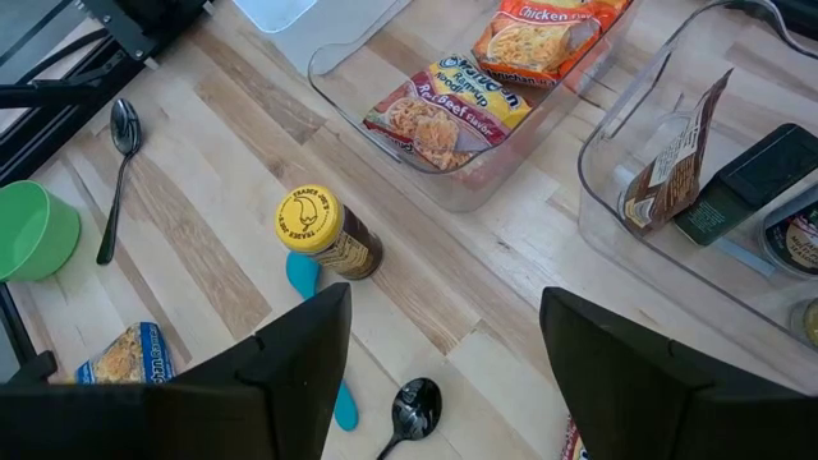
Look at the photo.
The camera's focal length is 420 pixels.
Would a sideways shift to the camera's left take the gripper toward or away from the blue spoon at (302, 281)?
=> Toward
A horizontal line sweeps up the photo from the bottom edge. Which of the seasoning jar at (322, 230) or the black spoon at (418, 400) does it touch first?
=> The black spoon
